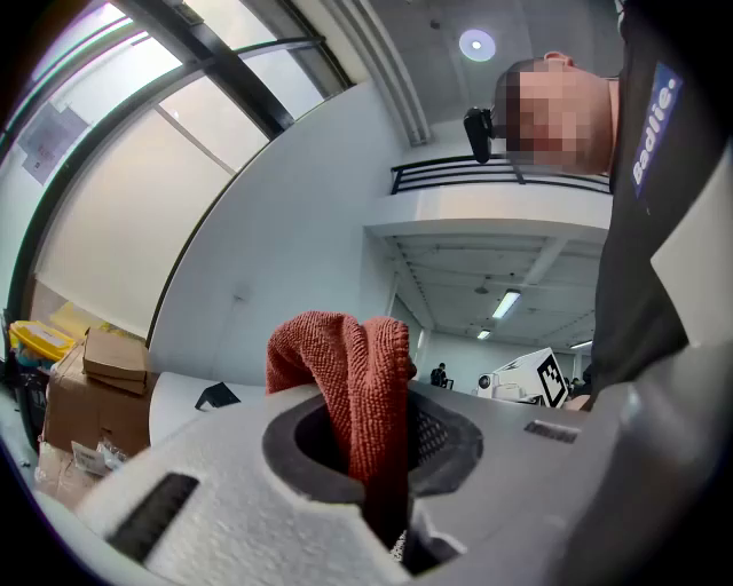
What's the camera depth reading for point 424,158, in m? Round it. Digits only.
2.2

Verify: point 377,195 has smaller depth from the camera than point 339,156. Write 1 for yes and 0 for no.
0

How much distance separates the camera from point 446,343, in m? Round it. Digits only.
5.1

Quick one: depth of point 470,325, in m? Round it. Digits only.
4.3

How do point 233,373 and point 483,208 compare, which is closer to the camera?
point 233,373

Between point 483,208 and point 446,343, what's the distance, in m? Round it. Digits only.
4.8

